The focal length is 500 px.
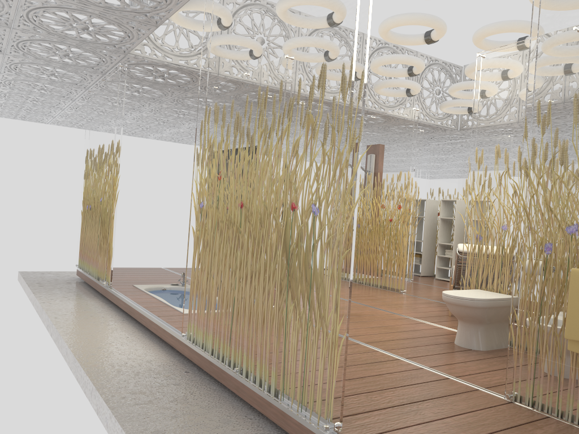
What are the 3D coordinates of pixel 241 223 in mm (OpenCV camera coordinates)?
(-293, 39, 3039)

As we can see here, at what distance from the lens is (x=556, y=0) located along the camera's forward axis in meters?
2.76

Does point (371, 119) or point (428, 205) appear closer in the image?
point (371, 119)

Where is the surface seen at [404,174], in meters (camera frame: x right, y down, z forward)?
(1.62, -0.60, 7.06)

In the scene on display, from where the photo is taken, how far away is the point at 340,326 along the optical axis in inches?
89.2

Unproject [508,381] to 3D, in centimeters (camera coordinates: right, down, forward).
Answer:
(125, 94, 286)

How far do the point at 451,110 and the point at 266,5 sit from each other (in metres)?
6.69

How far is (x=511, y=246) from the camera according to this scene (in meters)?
4.26

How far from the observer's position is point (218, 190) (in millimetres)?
3339

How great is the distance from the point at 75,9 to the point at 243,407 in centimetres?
403

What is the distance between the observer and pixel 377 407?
8.60 ft

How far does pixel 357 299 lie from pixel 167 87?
14.1 ft

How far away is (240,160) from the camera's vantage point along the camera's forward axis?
3101mm

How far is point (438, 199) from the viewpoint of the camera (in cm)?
970

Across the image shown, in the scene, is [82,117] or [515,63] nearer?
[515,63]

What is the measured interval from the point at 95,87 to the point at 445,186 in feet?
20.9

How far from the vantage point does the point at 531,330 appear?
9.06ft

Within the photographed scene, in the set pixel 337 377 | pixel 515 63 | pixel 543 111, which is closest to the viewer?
pixel 337 377

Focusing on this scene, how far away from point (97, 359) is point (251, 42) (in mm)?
2464

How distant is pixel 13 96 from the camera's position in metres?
9.17

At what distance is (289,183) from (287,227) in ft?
0.74

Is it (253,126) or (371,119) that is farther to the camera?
(371,119)

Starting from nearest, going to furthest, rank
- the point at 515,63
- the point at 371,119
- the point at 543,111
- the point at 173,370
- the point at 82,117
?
the point at 543,111 → the point at 173,370 → the point at 515,63 → the point at 371,119 → the point at 82,117
